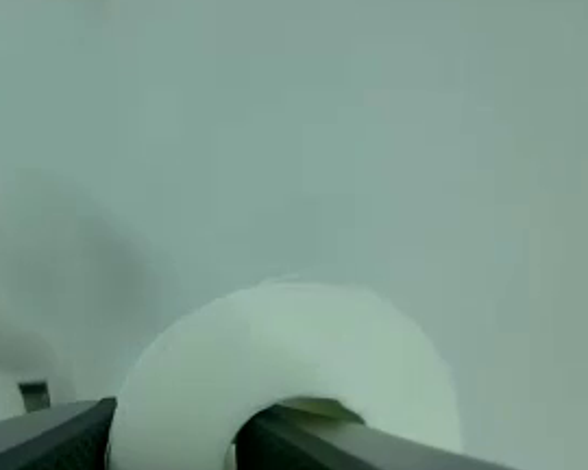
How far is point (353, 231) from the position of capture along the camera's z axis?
0.750 feet

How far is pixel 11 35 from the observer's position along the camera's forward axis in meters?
0.580

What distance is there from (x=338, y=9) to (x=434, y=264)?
0.195m

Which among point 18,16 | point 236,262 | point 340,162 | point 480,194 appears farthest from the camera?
point 18,16

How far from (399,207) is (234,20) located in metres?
0.271

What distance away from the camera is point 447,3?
0.180 metres

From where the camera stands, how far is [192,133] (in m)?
0.367

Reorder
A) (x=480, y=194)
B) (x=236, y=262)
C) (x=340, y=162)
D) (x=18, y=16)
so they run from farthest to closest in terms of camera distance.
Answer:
1. (x=18, y=16)
2. (x=236, y=262)
3. (x=340, y=162)
4. (x=480, y=194)

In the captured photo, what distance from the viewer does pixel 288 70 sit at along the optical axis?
0.268 meters

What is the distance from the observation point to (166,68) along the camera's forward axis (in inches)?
16.61

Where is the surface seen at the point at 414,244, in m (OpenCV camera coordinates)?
(0.071, 0.006, 0.201)

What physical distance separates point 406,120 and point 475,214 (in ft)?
0.227

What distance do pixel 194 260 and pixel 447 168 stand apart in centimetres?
26.7

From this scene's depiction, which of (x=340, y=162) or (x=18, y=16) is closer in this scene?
(x=340, y=162)

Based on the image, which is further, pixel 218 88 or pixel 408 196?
pixel 218 88

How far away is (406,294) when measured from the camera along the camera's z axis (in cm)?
20.3

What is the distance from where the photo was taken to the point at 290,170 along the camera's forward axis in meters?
0.267

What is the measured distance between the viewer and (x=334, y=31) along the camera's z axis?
237mm

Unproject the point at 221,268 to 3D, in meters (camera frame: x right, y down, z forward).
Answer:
(-0.072, 0.034, 0.324)

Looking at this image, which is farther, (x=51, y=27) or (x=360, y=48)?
(x=51, y=27)

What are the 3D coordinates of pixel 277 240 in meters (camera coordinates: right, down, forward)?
(-0.013, 0.004, 0.274)

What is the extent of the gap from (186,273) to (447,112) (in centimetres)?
30.3

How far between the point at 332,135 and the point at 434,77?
7.9 centimetres
